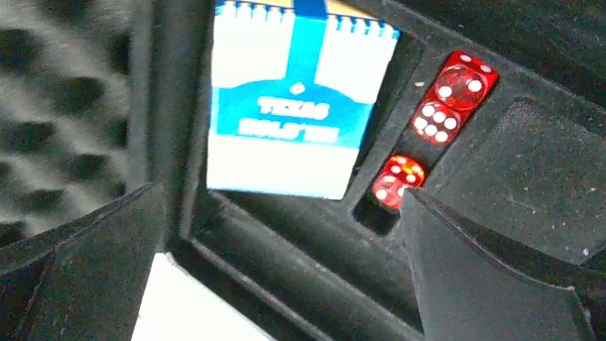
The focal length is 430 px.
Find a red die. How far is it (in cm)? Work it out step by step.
Location: (402, 176)
Opposite edges: (377, 200), (415, 161)
Apparent span = √((415 − 377)² + (200 − 161)²) = 54 px
Real span ≈ 2.5 cm
Depth = focal length × real span / apparent span = 430 × 2.5 / 54 = 19.9 cm
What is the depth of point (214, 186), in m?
0.20
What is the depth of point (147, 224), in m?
0.13
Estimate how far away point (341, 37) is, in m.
0.16
